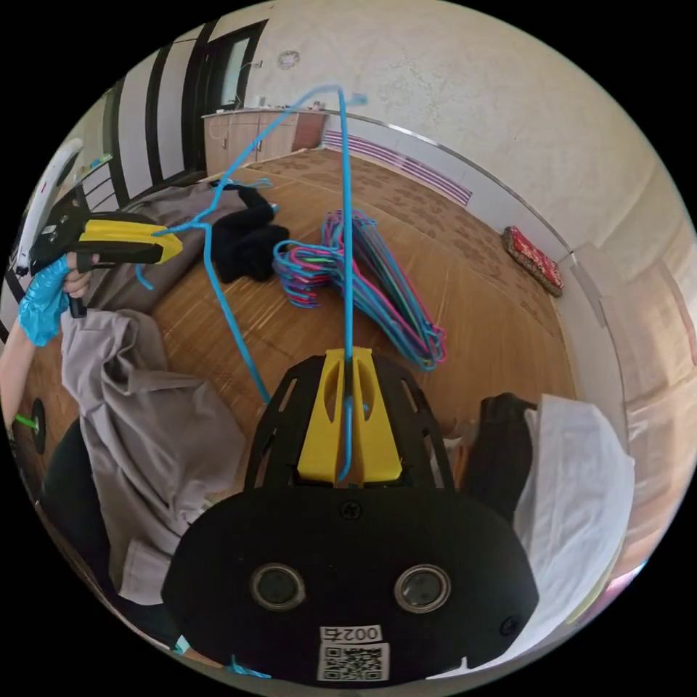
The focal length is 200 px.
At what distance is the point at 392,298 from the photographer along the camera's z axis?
39.9 cm

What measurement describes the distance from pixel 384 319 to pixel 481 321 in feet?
1.597

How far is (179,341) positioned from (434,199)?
5.583 ft

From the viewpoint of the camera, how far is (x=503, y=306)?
721 millimetres

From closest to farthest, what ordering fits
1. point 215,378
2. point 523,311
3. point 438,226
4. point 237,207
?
point 215,378
point 237,207
point 523,311
point 438,226

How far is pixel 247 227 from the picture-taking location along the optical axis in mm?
461

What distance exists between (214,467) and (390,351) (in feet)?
1.318

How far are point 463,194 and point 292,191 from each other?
57.81 inches

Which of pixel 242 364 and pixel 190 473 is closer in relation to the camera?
pixel 190 473

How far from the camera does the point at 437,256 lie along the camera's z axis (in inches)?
28.75

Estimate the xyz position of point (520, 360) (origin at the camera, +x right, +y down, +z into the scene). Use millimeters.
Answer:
(627, 41, 594)

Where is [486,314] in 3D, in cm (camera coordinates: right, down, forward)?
(49.9, -13.1, 64.8)

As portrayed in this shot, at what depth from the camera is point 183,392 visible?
0.858ft

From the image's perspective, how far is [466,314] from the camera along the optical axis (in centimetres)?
60.6

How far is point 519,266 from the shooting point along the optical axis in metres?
1.116

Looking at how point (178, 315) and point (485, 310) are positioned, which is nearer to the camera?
point (178, 315)

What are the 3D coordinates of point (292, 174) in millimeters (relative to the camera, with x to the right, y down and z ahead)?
(-324, -952, 834)

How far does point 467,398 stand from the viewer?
459mm

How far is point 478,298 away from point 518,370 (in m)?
0.313

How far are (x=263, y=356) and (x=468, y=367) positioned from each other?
0.513 meters

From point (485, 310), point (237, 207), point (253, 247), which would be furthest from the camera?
point (485, 310)

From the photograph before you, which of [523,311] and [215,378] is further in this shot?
[523,311]

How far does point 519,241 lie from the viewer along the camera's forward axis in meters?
1.116
